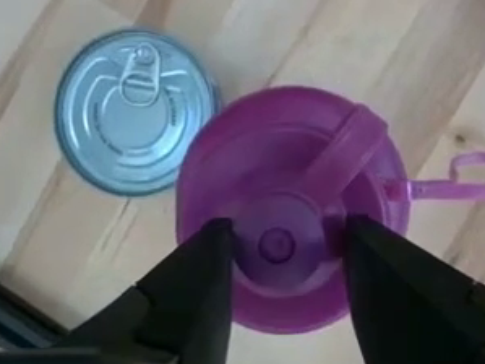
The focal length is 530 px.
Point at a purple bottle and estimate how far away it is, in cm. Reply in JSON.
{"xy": [292, 164], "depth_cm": 11.5}
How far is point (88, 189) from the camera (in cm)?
30.4
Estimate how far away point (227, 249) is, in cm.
9.3
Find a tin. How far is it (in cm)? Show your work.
Position in the image: (138, 96)
Edge pixels: (88, 179), (173, 39)
Apparent size = √((173 − 88)² + (179 − 39)²) = 164 px
True size ≈ 8.4 cm
Distance = focal length × true size ÷ apparent size = 530 × 8.4 ÷ 164 = 27.1 cm
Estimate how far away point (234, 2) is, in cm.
29.2
